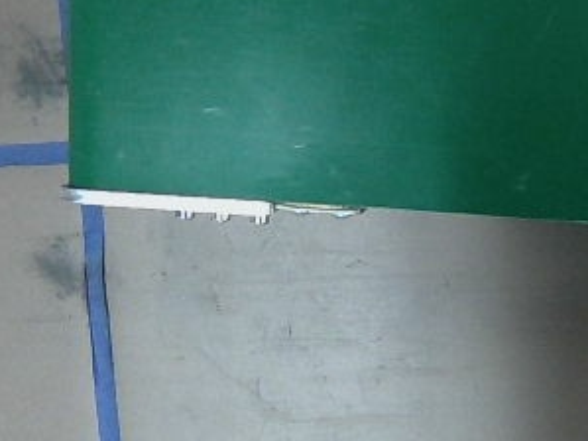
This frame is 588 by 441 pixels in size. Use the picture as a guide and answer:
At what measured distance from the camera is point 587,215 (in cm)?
31.9

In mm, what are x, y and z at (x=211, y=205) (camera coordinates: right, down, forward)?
(-30, -5, 343)

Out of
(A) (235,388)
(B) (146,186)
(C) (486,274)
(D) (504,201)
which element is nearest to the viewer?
(D) (504,201)

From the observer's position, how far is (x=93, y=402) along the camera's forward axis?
443mm

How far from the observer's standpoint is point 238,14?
13.23 inches

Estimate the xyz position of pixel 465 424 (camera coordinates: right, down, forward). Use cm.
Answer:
(7.9, 9.4, 41.3)

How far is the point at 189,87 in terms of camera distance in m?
0.34

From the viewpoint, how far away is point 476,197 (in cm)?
32.5

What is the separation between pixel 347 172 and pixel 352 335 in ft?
0.36

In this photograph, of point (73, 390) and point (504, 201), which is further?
point (73, 390)

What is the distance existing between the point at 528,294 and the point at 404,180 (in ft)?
0.35

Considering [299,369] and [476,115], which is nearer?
[476,115]

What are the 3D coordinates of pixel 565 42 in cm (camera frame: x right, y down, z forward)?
(9.6, -6.3, 31.7)

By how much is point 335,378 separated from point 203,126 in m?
0.14

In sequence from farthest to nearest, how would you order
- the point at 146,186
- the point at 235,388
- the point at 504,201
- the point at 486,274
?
the point at 235,388 > the point at 486,274 > the point at 146,186 > the point at 504,201

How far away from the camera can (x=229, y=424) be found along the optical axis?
17.04 inches

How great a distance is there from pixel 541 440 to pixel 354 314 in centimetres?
10.5

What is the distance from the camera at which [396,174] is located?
0.33 metres

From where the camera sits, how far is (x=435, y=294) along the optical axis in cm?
40.7

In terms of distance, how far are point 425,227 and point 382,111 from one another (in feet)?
0.29

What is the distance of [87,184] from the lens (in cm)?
35.0

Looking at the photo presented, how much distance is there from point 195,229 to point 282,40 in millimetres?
119

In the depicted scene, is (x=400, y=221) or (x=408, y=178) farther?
(x=400, y=221)
